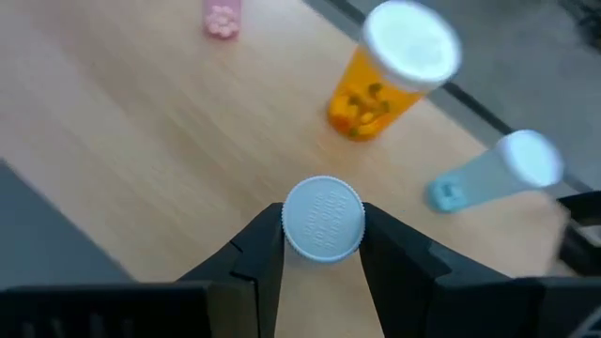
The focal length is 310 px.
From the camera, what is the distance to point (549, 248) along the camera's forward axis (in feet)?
0.63

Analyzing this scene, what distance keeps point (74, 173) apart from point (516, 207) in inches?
10.03

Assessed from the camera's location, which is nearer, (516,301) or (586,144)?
(516,301)

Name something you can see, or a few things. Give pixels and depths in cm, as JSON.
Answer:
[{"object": "orange bottle", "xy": [390, 69], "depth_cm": 12.4}, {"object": "blue bottle", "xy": [324, 218], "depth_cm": 9.4}, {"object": "pink bottle", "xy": [223, 16], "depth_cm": 19.4}]

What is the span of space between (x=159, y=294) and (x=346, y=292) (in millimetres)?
134

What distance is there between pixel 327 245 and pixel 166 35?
164mm

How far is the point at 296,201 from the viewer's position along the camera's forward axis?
0.10 m

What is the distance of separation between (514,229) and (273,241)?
7.20 inches

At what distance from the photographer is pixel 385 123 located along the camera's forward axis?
16.9 cm

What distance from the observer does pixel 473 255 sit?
0.578 feet

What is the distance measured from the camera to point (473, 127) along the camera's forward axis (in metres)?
1.29

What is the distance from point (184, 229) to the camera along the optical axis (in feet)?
0.48

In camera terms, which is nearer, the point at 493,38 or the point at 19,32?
the point at 19,32

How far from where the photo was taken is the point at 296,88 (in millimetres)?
189

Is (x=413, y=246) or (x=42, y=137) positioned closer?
(x=413, y=246)

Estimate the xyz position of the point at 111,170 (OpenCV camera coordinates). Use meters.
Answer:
(-0.092, 0.001, 0.148)

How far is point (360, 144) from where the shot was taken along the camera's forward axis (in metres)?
0.18

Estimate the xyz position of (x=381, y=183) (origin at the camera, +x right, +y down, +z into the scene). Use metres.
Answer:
(0.049, 0.009, 0.179)
